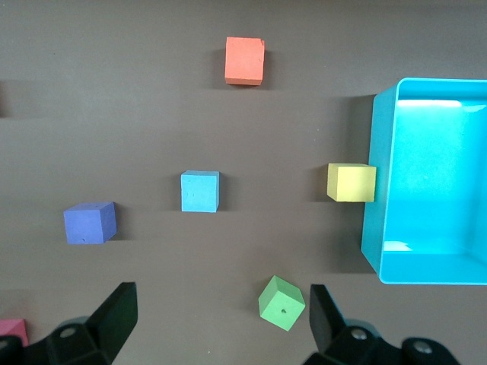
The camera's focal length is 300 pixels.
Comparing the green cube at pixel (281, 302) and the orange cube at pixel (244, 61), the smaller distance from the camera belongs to the orange cube.
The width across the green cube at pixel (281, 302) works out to 7.7 cm.
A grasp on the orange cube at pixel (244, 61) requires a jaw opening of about 5.8 cm.
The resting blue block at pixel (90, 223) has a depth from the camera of 49.8 cm.
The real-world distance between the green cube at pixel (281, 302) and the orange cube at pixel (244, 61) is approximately 41.6 cm.
